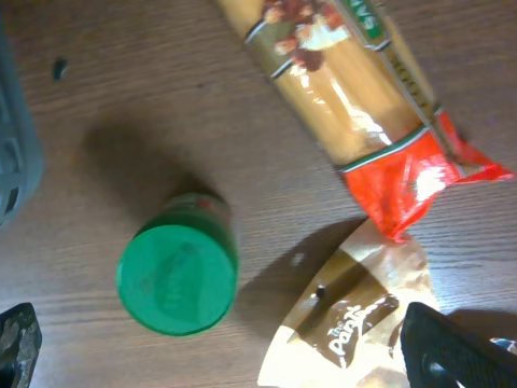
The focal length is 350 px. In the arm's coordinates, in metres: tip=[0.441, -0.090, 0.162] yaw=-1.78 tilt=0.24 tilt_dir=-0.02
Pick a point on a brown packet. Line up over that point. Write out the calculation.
Brown packet: pixel (335, 346)
Spot straight below the gripper: (234, 196)
Gap right in the image: about 0.072 m
Gap up in the image: about -0.099 m
Image right, in the arm's axes = (cos(yaw), sin(yaw)) = (cos(-1.78), sin(-1.78)) = (-0.208, -0.978)
Image up, in the arm's axes = (-sin(yaw), cos(yaw)) = (0.978, -0.208)
Move = gap right * image right + gap up * image up = 0.072 * (-0.208, -0.978) + (-0.099) * (0.978, -0.208) = (-0.112, -0.050) m
Target = tip + move = (0.441, -0.090) + (-0.112, -0.050) = (0.329, -0.140) m
Length of the move = sqrt((-0.112)^2 + (-0.050)^2) = 0.123 m
Lined up to begin with (within 0.02 m)? 0.123 >= 0.02, so no
